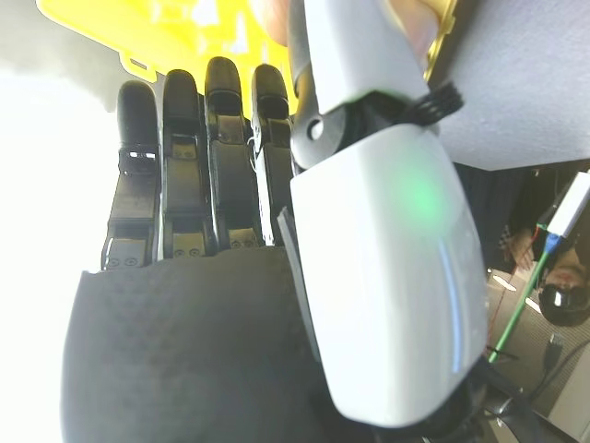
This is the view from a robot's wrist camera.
how far away is pixel 554,85 from pixel 552,35
Answer in inches. Format: JSON
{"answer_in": 2.7}

Pixel 472,71 is it farther from camera than pixel 502,40? Format: JSON
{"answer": true}

Checking: how far is pixel 552,35 from my camera right now, in inches? Format: JSON
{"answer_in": 6.0}

Let me know the depth of pixel 554,85. Answer in inches. Format: JSON
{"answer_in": 8.0}

what is distance of pixel 489,215 to the camera
Answer in inches. Format: JSON
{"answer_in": 36.9}

